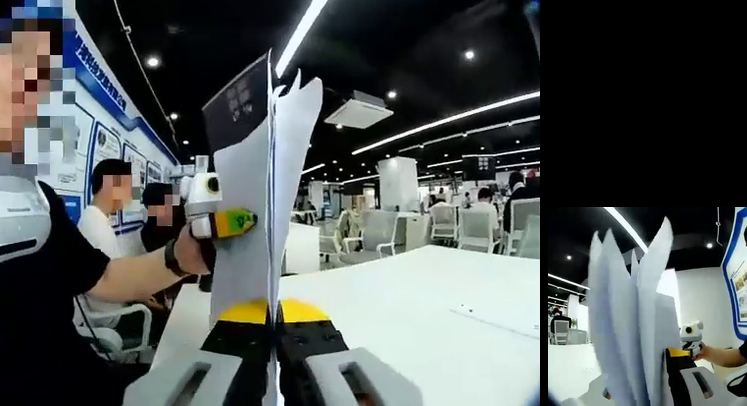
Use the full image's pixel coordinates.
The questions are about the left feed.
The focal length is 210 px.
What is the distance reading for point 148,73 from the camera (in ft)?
6.97

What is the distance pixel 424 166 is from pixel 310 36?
5.93m

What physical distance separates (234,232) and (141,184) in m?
3.41

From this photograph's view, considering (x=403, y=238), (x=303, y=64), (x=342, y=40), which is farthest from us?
(x=403, y=238)

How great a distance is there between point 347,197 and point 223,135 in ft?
15.57

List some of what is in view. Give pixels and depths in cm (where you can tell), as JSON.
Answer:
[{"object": "black shirt", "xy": [19, 303]}, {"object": "white table", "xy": [421, 303], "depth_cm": 34.1}]

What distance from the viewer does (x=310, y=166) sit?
5220mm

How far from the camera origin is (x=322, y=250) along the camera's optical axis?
263.1 cm

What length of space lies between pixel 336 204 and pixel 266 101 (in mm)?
4768

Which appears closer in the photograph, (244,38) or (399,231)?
(244,38)

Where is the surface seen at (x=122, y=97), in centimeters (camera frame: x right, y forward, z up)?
(-189.3, 188.9, 137.1)

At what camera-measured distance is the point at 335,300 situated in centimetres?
44.4

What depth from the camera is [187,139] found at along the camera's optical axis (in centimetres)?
475.0

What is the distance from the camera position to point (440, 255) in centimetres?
63.9

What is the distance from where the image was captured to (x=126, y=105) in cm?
203.7

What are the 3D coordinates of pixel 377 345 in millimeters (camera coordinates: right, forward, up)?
(177, 246, -234)

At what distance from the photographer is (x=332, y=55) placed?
2088 millimetres

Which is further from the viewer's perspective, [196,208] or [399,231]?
[399,231]
